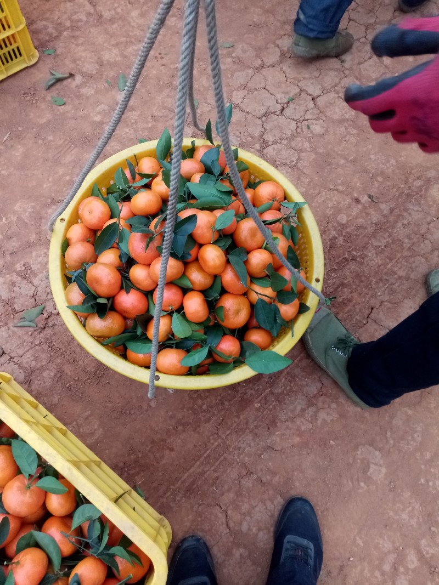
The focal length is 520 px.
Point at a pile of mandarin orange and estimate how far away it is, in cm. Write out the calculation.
Location: (198, 269)
Opposite edges: (64, 243), (301, 287)
Size in the image = sqrt((301 - 64)^2 + (287 - 243)^2) = 241 px
Physical size ≈ 39.1 cm
Distance from the camera = focal length * physical size / size in the image = 520 * 39.1 / 241 = 84.4 cm
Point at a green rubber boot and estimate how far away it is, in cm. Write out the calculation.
Location: (331, 348)
Opposite edges: (316, 312), (361, 407)
Size in the image = sqrt((361 - 316)^2 + (407 - 312)^2) = 105 px
Physical size ≈ 22.4 cm
Distance from the camera = focal length * physical size / size in the image = 520 * 22.4 / 105 = 110.9 cm
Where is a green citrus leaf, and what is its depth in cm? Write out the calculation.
Location: (268, 362)
Opposite edges: (245, 361), (292, 362)
Size in the image = sqrt((292 - 245)^2 + (362 - 361)^2) = 47 px
Physical size ≈ 7.2 cm
Distance from the camera = focal length * physical size / size in the image = 520 * 7.2 / 47 = 79.7 cm
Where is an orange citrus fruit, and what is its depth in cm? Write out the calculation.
Location: (105, 324)
Opposite edges: (85, 326), (124, 323)
Size in the image = sqrt((124 - 85)^2 + (326 - 323)^2) = 39 px
Physical size ≈ 6.3 cm
Distance from the camera = focal length * physical size / size in the image = 520 * 6.3 / 39 = 84.0 cm
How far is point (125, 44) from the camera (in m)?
1.447
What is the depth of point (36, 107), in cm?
134.1
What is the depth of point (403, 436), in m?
1.075
